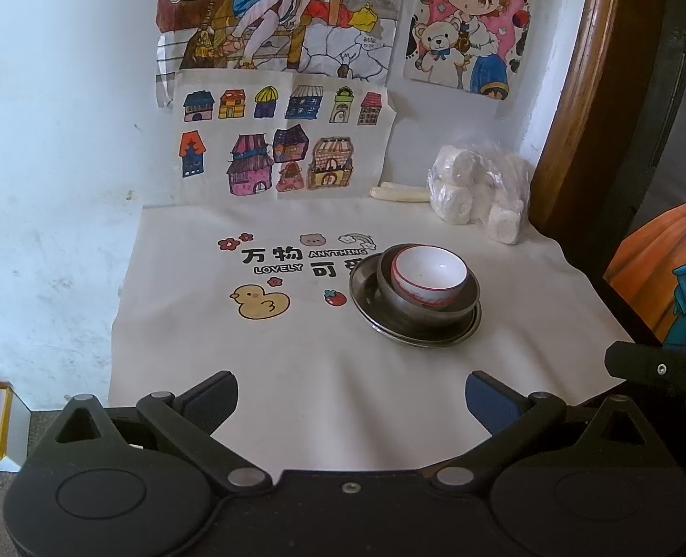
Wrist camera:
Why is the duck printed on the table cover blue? It's actually yellow.
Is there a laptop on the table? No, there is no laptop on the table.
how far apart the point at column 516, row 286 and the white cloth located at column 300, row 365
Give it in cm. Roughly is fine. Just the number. 37
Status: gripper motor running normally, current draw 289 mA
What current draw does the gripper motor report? 289 mA
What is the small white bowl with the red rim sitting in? A larger metal bowl.
